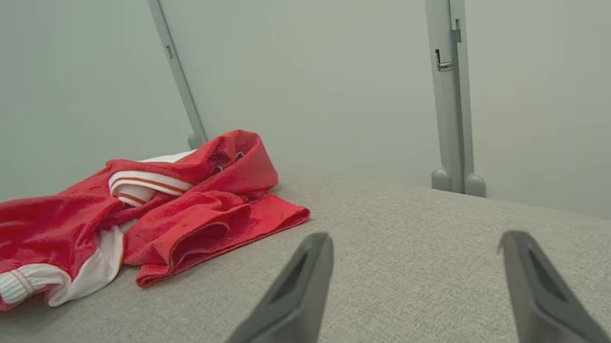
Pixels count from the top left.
the spot at (149, 137) camera range (centimetres):
132.0
range to the spot at (520, 154) (centimetres):
61.3
the spot at (593, 38) camera distance (centimetres):
48.1
the spot at (169, 25) to the spot at (449, 94) dist (centimetres):
90.0
the spot at (593, 38) → the spot at (149, 137) length (centimetres):
113.7
